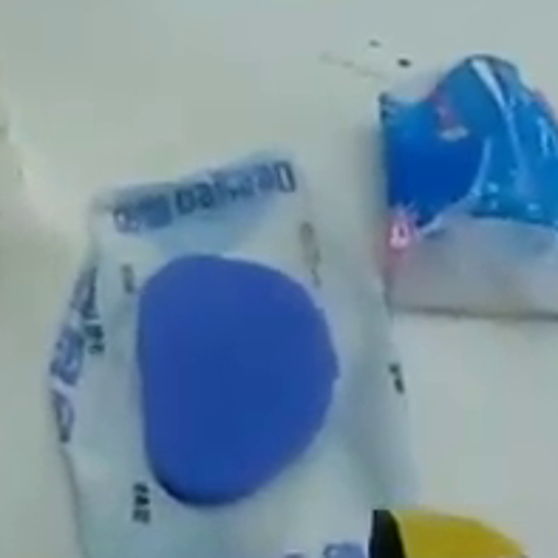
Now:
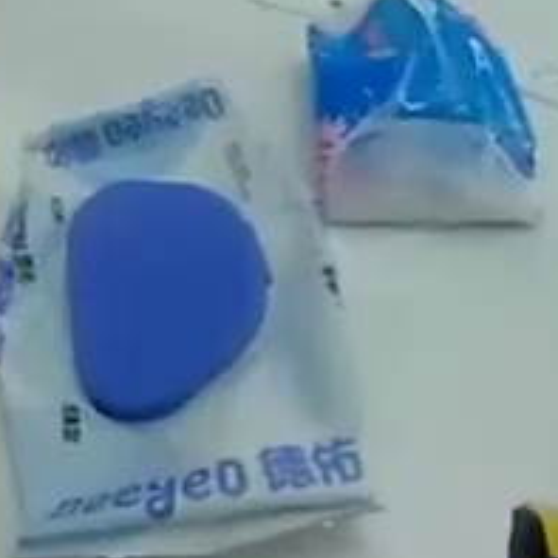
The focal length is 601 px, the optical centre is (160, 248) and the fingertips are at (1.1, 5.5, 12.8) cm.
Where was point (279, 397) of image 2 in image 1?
[343, 494]
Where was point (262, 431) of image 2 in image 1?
[326, 527]
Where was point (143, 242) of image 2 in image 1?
[214, 322]
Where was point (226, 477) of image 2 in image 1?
out of view
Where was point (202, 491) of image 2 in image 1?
out of view
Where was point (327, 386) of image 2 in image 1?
[390, 486]
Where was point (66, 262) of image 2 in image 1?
[137, 336]
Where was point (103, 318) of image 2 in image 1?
[174, 399]
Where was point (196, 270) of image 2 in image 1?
[266, 356]
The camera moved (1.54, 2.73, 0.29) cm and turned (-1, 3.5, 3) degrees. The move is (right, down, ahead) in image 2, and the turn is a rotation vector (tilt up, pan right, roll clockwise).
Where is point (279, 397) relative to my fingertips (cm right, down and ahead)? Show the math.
Match in image 1: (343, 494)
Lens distortion: too large to triangulate
Estimated depth: about 17.8 cm
Right of the camera: about 3.7 cm
Down from the camera: about 4.6 cm
From the fingertips = (right, down, depth) - fingertips = (3.7, 4.6, 17.8) - (1.1, 5.5, 12.8) = (2.6, -0.9, 5.0) cm
Between the fingers? no
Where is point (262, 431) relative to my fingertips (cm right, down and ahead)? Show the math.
Match in image 1: (326, 527)
Lens distortion: too large to triangulate
Estimated depth: about 16.7 cm
Right of the camera: about 3.0 cm
Down from the camera: about 5.3 cm
From the fingertips = (right, down, depth) - fingertips = (3.0, 5.3, 16.7) - (1.1, 5.5, 12.8) = (1.9, -0.2, 3.9) cm
Between the fingers? no
